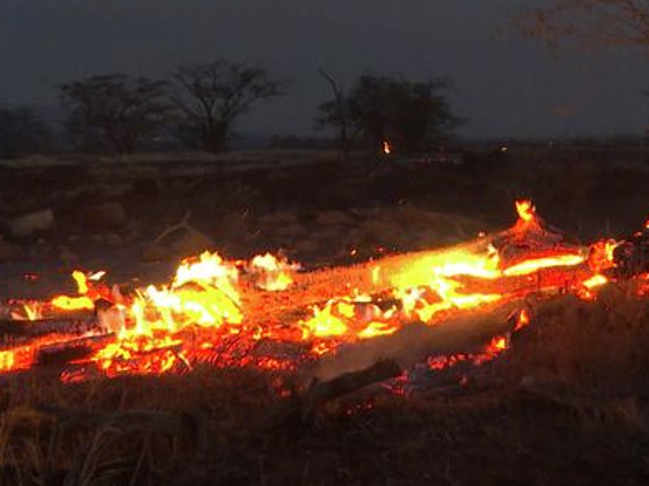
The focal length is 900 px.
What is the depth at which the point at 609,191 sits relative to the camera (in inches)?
862

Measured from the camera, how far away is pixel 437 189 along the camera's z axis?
70.4 ft

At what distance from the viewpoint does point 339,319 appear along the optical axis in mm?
7193

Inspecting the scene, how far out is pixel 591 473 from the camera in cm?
365

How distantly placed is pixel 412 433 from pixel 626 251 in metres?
4.11

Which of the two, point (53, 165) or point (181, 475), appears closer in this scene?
point (181, 475)

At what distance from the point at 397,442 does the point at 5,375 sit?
10.4 ft

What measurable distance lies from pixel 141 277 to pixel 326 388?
7.33 meters

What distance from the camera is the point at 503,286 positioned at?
7.98 metres

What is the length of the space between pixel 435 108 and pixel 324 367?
3753 centimetres

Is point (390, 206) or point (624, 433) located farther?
point (390, 206)

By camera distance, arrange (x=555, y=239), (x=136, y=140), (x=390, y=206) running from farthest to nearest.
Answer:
1. (x=136, y=140)
2. (x=390, y=206)
3. (x=555, y=239)

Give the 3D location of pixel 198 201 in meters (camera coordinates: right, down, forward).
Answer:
(-2.61, -0.86, 18.70)

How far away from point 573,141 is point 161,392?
133ft

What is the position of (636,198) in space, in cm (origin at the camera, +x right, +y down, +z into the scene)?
(747, -107, 2143)

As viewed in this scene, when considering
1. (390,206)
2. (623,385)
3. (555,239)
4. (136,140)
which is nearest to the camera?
(623,385)

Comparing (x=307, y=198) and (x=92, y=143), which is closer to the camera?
(x=307, y=198)

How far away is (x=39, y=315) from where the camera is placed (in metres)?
8.09

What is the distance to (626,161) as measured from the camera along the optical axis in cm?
2651

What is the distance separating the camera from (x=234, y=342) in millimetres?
6385

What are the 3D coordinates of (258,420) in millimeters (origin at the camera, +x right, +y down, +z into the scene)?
(-323, 865, 4393)

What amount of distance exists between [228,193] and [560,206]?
763 centimetres

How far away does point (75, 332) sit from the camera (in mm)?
7206
